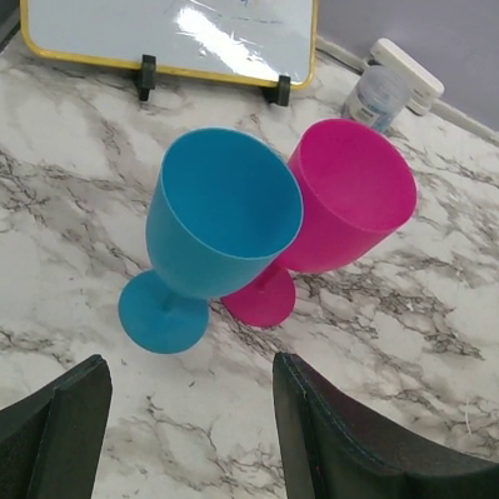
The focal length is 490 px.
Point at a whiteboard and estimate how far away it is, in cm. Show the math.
Pixel: (230, 39)
Opposite edges: (26, 41), (314, 41)
Apparent span = 314 − 26 = 288 px
True span ≈ 29.2 cm
Distance from the camera = focal length × true span / apparent span = 490 × 29.2 / 288 = 49.7 cm
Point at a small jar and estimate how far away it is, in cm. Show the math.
Pixel: (380, 95)
Opposite edges: (355, 85), (398, 113)
Apparent span = √((398 − 355)² + (113 − 85)²) = 51 px
True span ≈ 5.6 cm
Distance from the camera = focal length × true span / apparent span = 490 × 5.6 / 51 = 53.8 cm
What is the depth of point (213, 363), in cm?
39.6
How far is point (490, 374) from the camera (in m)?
0.480
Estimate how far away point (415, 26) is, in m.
0.591
